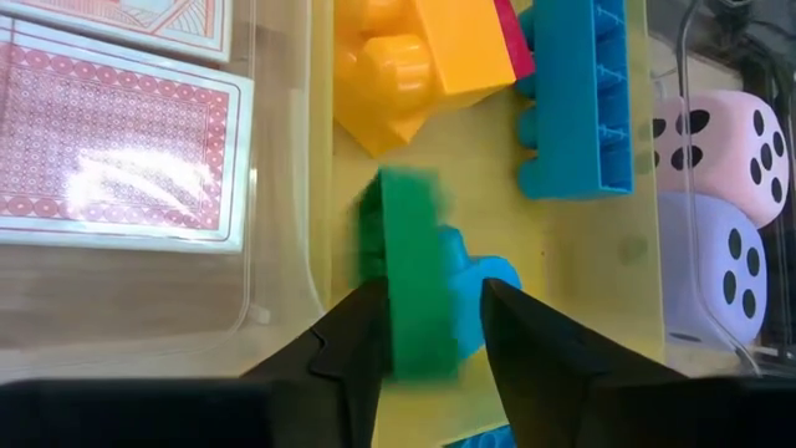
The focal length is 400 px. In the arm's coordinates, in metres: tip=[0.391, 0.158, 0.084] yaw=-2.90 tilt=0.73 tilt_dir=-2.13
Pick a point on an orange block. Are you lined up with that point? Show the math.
Orange block: pixel (421, 54)
Going straight down, the gripper lands at: (318, 292)
Error right in the image ≈ 0.009 m
Error up in the image ≈ 0.084 m
Image right, in the arm's axes = (cos(yaw), sin(yaw)) = (cos(-2.90), sin(-2.90)) = (-0.971, -0.239)
Image up, in the arm's axes = (-sin(yaw), cos(yaw)) = (0.239, -0.971)
Move = error right × image right + error up × image up = 0.009 × (-0.971, -0.239) + 0.084 × (0.239, -0.971) = (0.011, -0.084) m
Target = tip + move = (0.391, 0.158) + (0.011, -0.084) = (0.402, 0.074) m
Length of the move = √(0.011² + (-0.084)²) = 0.085 m
Lined up (within 0.02 m)? 0.085 ≥ 0.02, so no
